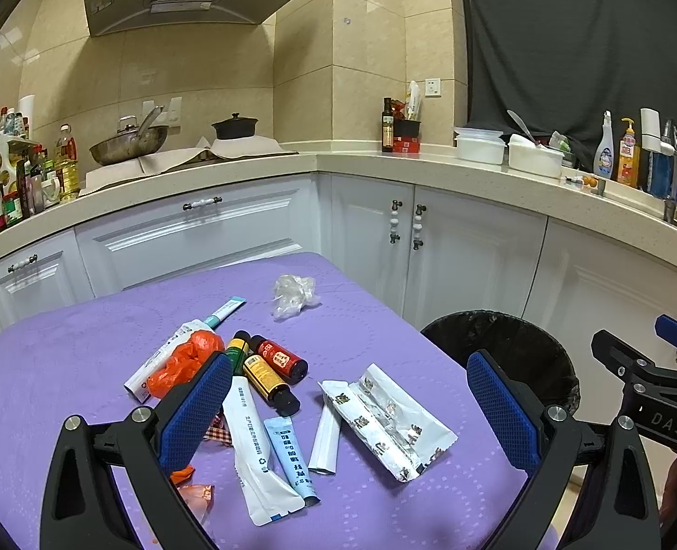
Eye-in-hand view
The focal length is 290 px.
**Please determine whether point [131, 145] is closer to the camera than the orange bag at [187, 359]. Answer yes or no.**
no

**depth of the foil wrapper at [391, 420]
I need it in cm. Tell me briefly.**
It's roughly 20.7 centimetres from the lens.

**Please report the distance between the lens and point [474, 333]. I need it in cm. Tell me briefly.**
Roughly 48.8 centimetres.

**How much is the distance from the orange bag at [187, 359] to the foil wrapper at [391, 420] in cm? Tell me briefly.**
About 19.2 centimetres, straight-line.

